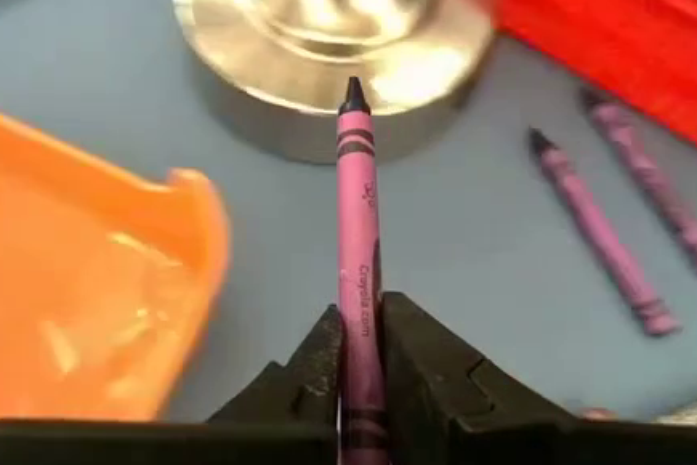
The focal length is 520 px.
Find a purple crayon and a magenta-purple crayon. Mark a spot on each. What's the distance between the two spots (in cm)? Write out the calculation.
Purple crayon: pixel (654, 315), depth ~ 18.8 cm
Magenta-purple crayon: pixel (366, 422), depth ~ 8.3 cm
Offset across the image ~ 12.1 cm
Depth offset = 18.8 - 8.3 = 10.5 cm
Distance = sqrt(offset across the image**2 + depth offset**2) = sqrt(12.1**2 + 10.5**2) = 16.0 cm
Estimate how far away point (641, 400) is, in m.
0.18
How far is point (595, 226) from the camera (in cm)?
20.0
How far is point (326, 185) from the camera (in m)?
0.21
